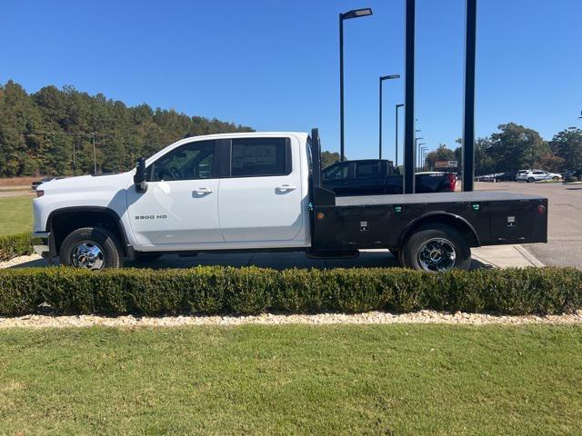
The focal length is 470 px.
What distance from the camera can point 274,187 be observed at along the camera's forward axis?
6.05m

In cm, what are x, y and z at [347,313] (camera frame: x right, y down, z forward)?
(63, 107, 520)

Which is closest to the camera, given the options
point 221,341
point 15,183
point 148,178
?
point 221,341

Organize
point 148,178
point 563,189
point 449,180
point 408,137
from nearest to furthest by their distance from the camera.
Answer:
point 148,178, point 408,137, point 449,180, point 563,189

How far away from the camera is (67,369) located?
3811 millimetres

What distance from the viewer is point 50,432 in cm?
290

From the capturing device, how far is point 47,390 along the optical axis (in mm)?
3449

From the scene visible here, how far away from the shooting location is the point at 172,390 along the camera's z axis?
134 inches

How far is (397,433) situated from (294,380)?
3.10ft

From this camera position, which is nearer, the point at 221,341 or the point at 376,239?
the point at 221,341

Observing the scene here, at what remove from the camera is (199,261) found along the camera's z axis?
328 inches

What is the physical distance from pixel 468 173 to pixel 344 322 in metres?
6.52

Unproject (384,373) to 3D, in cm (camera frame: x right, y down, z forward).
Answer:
(72, 120, 359)

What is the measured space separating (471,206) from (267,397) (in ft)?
13.2

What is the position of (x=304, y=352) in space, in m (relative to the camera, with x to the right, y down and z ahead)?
(0.11, 1.17, 4.04)

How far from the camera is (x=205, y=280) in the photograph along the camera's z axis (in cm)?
514

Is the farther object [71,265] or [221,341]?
[71,265]

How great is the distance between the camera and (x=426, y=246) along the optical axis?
618 cm

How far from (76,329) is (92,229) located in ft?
6.10

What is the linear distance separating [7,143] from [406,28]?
85.7 meters

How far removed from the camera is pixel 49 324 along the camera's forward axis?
5.10 m

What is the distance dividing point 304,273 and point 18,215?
17.1 m

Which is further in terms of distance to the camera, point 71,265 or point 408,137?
point 408,137
